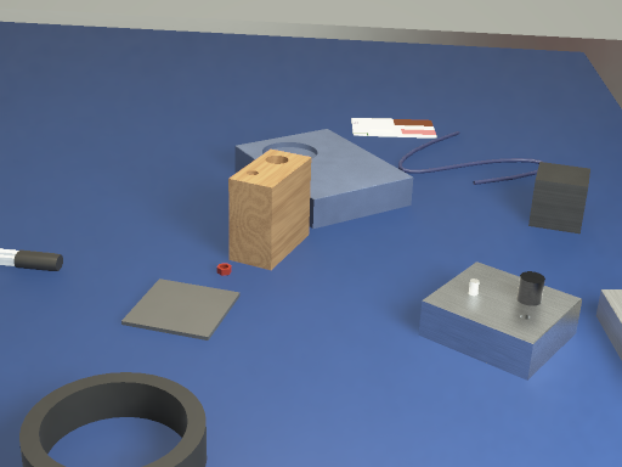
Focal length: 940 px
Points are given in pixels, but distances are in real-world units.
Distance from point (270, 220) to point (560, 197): 9.7 in
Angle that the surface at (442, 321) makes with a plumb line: 0°
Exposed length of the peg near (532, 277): 0.7 in
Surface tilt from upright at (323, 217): 0°
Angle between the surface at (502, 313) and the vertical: 90°
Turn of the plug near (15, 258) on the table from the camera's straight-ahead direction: 83°
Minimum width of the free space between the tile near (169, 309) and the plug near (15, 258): 2.9 in
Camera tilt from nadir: 64°
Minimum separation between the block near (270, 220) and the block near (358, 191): 0.5 in
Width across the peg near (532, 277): 0.6 in
